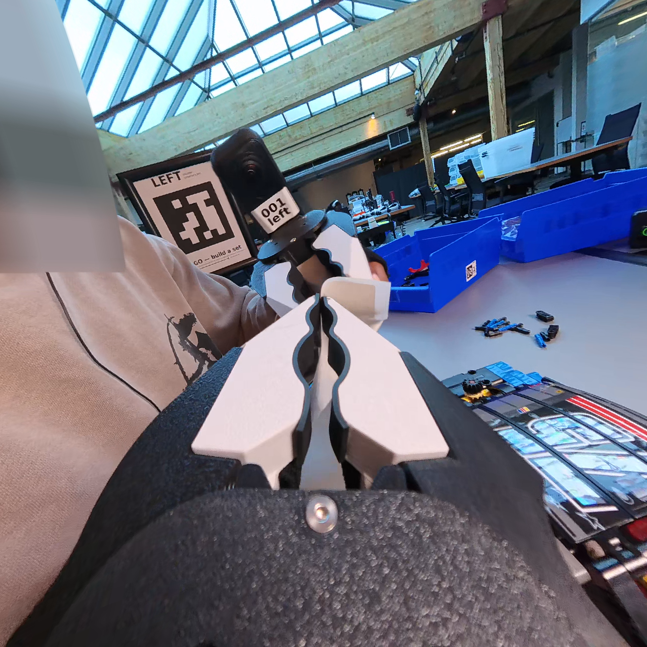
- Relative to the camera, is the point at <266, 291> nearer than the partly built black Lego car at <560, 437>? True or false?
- False
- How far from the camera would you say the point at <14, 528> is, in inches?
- In camera coordinates, the point at <14, 528> has a depth of 5.8 inches.
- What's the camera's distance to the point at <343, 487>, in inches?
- The range from the camera to the point at <343, 487> is 8.6 inches.
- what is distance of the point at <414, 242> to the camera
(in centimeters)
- The distance between the lens and the point at <414, 242> is 70.9 centimeters.
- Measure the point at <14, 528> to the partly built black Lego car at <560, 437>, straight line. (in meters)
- The 3D distance between the point at <14, 528> and the partly built black Lego car at <560, 437> comes to 0.288 meters.
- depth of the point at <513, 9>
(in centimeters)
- In camera coordinates, the point at <513, 9> has a depth of 404.7 centimeters.
